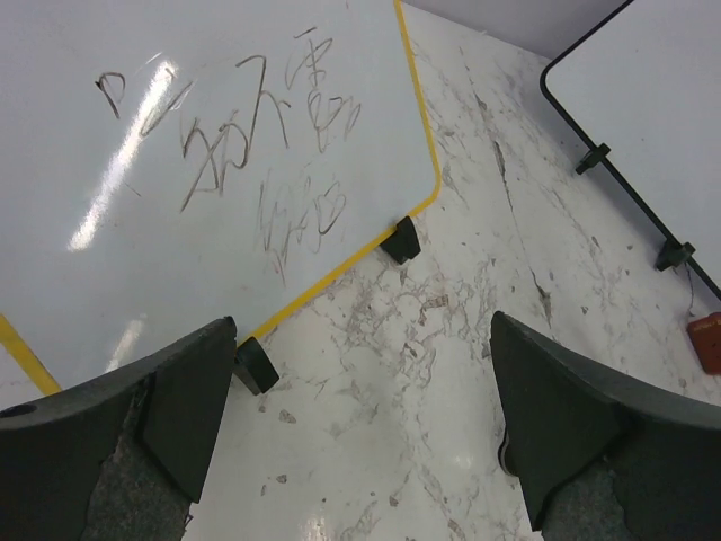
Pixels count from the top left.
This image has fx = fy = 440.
Q: Rotating the image by a half turn, which half holds the whiteboard at pixel (208,154), left or right?
(A) left (B) right
A: B
Q: Starting at the middle of the photo, does the path to the whiteboard at pixel (208,154) head towards or away from the right border?
(A) towards (B) away from
A: B
